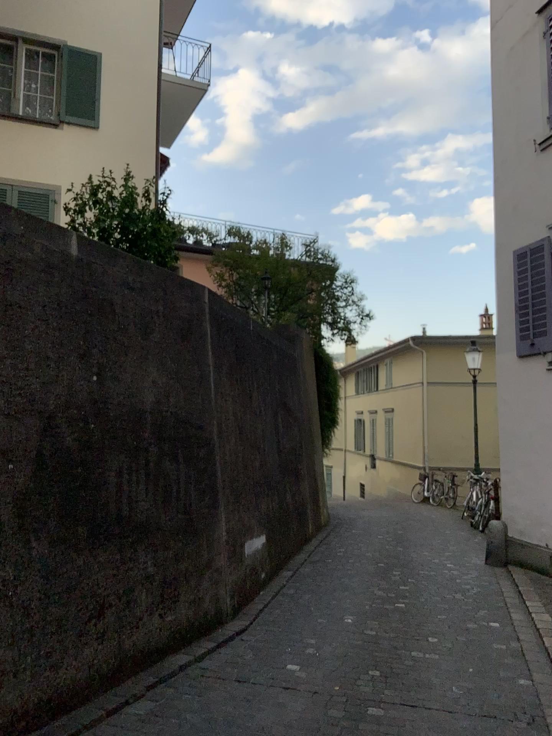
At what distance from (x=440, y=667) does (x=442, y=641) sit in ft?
1.72

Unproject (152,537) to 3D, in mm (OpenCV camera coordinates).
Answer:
(-842, 1160, 4168)

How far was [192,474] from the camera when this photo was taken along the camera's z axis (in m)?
4.76

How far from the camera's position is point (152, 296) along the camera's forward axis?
4.46 m

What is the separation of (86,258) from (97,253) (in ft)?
0.53

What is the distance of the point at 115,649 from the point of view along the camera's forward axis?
3643 mm

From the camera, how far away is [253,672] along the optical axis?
3.91m

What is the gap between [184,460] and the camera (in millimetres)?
4660

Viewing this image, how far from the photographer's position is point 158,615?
410cm

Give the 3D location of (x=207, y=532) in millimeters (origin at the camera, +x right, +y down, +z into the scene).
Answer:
(-551, 1305, 4852)

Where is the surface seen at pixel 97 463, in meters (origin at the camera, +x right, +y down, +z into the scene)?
(-1.08, 0.58, 3.71)

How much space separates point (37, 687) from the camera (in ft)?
9.98

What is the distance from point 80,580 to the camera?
135 inches

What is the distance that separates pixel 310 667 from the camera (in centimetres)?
403

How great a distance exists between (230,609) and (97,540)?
1.77m
